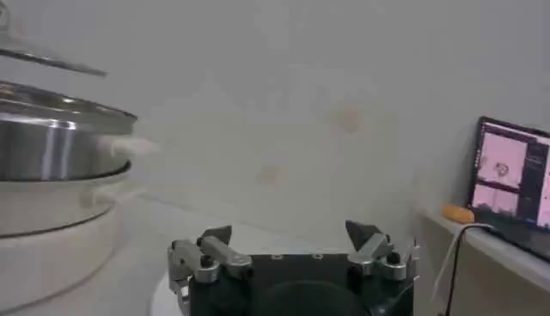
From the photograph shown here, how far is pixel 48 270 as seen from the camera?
1.007 feet

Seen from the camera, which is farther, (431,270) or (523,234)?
(431,270)

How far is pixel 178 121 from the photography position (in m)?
0.689

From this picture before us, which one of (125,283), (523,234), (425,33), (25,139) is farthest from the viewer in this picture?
(425,33)

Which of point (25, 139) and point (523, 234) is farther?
point (523, 234)

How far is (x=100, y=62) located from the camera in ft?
2.242

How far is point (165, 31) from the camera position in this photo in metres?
0.662

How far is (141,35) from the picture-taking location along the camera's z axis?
66.6 centimetres

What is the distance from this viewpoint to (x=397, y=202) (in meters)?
0.705

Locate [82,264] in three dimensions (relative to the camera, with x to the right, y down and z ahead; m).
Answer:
(-0.245, 0.129, 0.349)

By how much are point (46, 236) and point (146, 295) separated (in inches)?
5.72

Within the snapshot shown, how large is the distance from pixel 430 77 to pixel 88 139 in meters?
0.702

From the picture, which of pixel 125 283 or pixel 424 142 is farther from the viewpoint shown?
pixel 424 142

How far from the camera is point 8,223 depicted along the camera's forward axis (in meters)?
0.269

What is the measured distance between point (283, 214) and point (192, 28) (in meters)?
0.499

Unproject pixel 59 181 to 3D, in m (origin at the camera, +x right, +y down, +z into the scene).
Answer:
(-0.224, 0.020, 0.285)

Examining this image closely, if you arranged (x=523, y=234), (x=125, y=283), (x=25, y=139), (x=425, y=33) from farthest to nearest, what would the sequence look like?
1. (x=425, y=33)
2. (x=523, y=234)
3. (x=125, y=283)
4. (x=25, y=139)

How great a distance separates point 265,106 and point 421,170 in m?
0.420

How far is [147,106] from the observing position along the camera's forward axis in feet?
2.268

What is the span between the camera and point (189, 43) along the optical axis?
0.664 m

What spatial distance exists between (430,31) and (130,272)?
0.788m

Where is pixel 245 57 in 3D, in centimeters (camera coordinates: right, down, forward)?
(-7.5, -24.8, 66.6)

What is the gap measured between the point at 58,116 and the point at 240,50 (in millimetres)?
467
